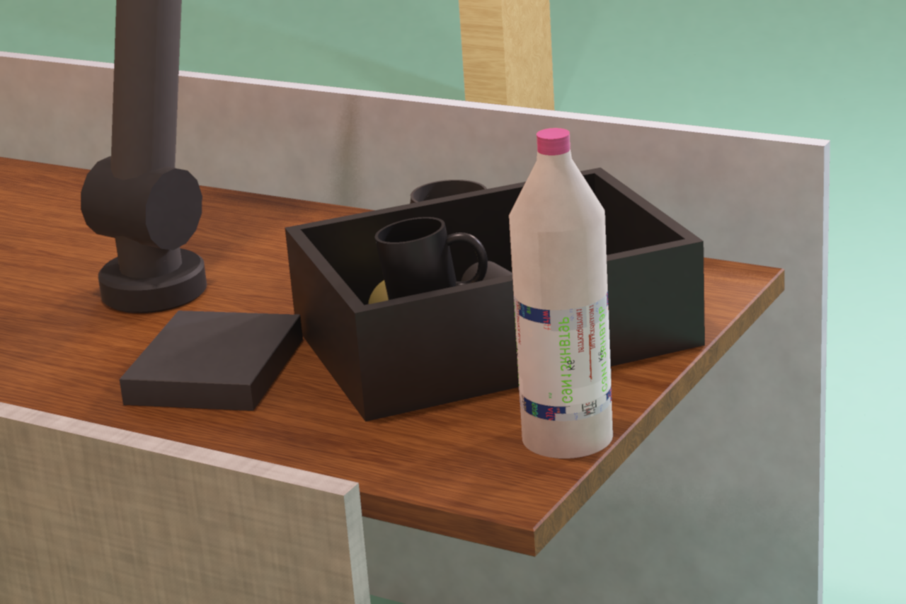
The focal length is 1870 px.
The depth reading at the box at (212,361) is 6.4 ft.
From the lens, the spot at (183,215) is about 7.1 ft away.
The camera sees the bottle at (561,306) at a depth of 5.6 ft.
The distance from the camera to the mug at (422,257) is 6.2 ft.
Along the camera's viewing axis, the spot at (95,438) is 4.8 ft out.
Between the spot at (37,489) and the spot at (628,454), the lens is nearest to the spot at (37,489).
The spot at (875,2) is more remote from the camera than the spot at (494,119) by 10.9 ft.
